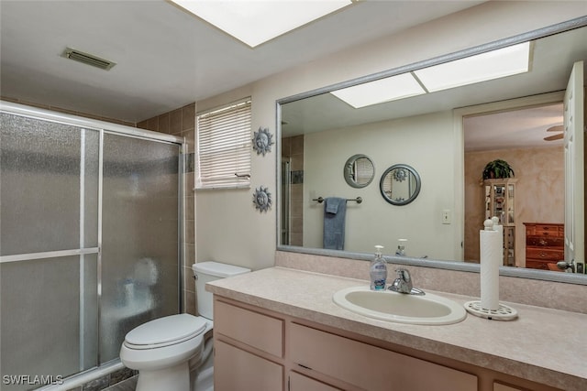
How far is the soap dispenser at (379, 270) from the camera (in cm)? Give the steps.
Opposite edges: (378, 245), (378, 290)
Real size ~ 20.9 cm
Size in pixels = 290 - 245 = 45 px
Focal length ~ 290 px
Distance from the camera = focal length * real size / size in pixels = 290 * 20.9 / 45 = 134.7 cm
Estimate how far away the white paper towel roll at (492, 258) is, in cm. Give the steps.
Opposite edges: (491, 219), (490, 310)
Real size ~ 32.5 cm
Size in pixels = sqrt((491 - 490)**2 + (310 - 219)**2) = 91 px
Distance from the camera = focal length * real size / size in pixels = 290 * 32.5 / 91 = 103.6 cm
